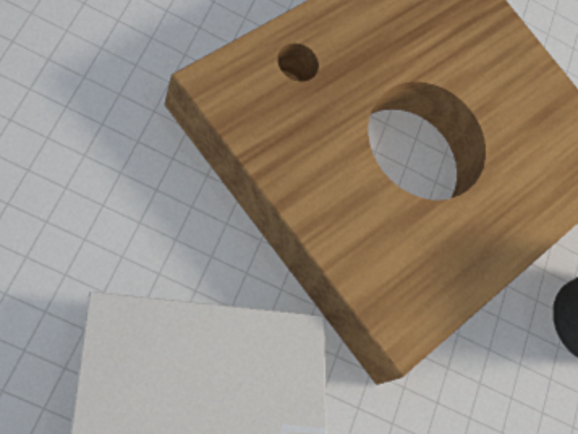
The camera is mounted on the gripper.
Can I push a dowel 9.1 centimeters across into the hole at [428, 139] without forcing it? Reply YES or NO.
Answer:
NO
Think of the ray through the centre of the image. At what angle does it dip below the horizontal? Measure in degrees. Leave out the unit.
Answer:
65
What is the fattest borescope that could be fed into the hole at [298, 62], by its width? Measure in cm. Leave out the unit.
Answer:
1.4
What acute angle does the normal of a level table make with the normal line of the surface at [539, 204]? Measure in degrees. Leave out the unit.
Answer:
0
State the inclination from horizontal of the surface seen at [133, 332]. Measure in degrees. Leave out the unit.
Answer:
9
